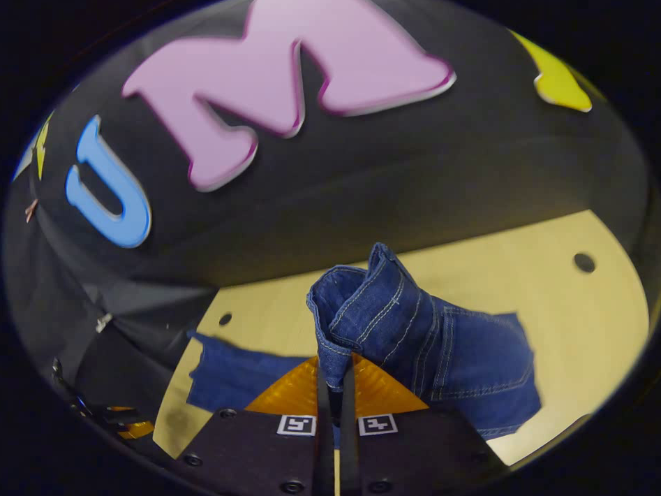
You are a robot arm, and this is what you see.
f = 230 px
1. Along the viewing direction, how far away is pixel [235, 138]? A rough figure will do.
Around 26 cm.
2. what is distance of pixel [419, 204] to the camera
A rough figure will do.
Around 35 cm.
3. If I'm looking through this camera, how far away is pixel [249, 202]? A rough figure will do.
Around 36 cm.
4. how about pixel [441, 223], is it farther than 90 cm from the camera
No.
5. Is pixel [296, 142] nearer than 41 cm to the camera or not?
Yes.
